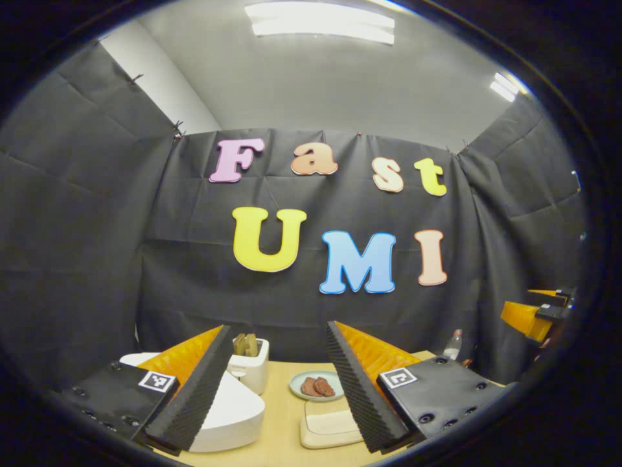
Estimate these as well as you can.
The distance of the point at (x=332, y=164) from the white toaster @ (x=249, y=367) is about 1.028m.
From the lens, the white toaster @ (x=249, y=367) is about 0.439m away.
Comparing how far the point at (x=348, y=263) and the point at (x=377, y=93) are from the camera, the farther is the point at (x=377, y=93).
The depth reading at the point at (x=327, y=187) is 0.973m.
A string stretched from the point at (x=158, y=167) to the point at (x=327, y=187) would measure 1.013m.
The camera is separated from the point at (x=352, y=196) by 0.954m.
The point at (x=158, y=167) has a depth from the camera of 0.940m.
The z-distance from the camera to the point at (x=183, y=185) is 0.980m.
